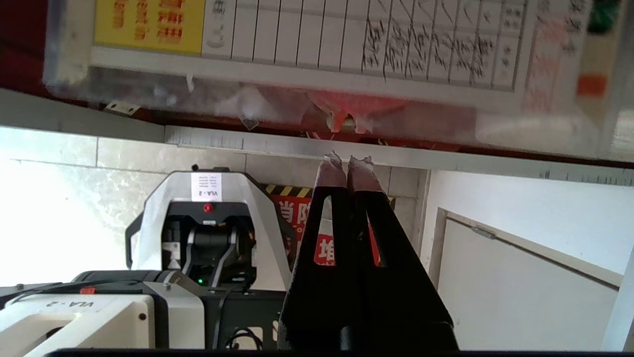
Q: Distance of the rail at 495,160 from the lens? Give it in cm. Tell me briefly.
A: Looks like 37.8 centimeters.
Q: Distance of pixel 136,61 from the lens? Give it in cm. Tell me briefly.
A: Looks like 17.4 centimeters.
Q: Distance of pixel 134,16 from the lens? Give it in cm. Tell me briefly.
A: Looks like 16.9 centimeters.
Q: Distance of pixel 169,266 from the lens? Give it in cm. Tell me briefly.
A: Looks like 116.7 centimeters.
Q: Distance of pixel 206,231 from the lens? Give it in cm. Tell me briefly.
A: Looks like 116.8 centimeters.
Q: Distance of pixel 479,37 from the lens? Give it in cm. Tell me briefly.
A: Looks like 18.1 centimeters.
